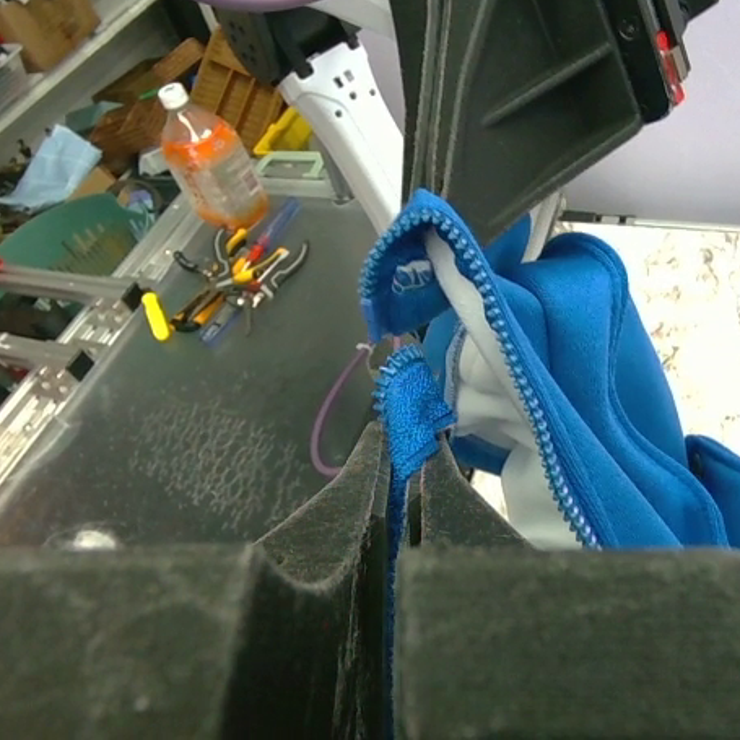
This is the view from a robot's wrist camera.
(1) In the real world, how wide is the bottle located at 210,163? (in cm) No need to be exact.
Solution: Roughly 10cm.
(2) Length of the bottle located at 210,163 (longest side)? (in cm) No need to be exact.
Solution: It's about 20cm long.
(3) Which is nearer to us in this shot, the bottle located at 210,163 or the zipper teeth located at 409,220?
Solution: The closer one is the zipper teeth.
